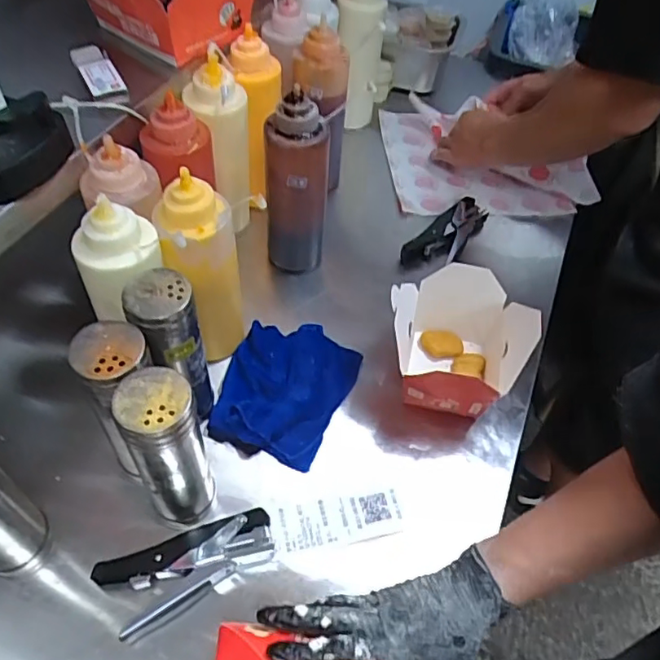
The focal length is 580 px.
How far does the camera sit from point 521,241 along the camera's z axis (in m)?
0.903

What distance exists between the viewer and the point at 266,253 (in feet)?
2.789

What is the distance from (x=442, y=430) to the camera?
708mm

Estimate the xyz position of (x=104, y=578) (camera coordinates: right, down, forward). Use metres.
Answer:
(-0.214, 0.237, 0.554)

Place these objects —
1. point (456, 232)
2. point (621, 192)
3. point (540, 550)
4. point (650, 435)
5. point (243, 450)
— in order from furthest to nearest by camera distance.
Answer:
point (621, 192)
point (456, 232)
point (243, 450)
point (540, 550)
point (650, 435)

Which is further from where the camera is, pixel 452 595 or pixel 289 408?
pixel 289 408

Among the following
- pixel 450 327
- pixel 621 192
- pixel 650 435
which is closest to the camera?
pixel 650 435

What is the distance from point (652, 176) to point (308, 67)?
0.867 meters

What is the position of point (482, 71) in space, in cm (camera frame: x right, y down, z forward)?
(31.6, -53.5, 120.5)

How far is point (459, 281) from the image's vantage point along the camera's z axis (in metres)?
0.706

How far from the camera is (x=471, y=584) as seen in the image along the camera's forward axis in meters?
0.467

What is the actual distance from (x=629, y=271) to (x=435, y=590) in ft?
1.812

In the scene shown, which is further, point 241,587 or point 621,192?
point 621,192

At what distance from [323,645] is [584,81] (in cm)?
59.1

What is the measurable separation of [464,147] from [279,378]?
0.488 metres

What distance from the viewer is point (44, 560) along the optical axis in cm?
60.6

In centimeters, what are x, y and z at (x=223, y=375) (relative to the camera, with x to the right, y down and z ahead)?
(-13.4, 5.7, 73.2)

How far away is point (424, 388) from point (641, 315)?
0.320 m

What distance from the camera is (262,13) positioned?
0.904 metres

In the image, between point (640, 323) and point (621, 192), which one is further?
point (621, 192)

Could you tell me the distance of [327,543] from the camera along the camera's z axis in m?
0.603

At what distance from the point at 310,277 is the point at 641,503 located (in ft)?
1.801

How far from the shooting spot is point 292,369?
71.1 cm
